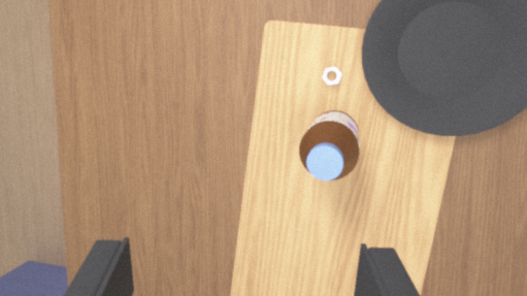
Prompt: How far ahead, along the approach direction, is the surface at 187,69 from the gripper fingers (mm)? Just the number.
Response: 402

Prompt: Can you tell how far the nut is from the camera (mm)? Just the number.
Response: 450

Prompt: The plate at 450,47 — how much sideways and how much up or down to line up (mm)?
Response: right by 218, up by 20

